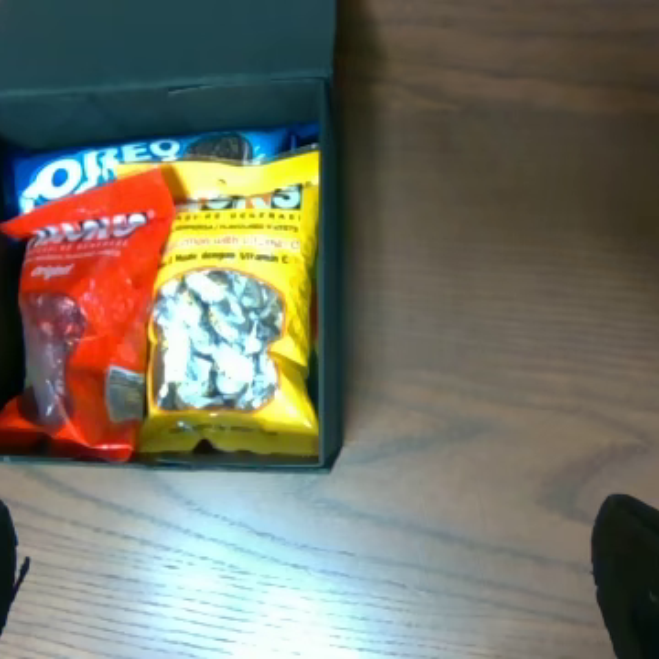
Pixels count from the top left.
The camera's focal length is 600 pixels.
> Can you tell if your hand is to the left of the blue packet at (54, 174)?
No.
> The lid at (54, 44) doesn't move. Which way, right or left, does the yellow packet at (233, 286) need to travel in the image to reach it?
left
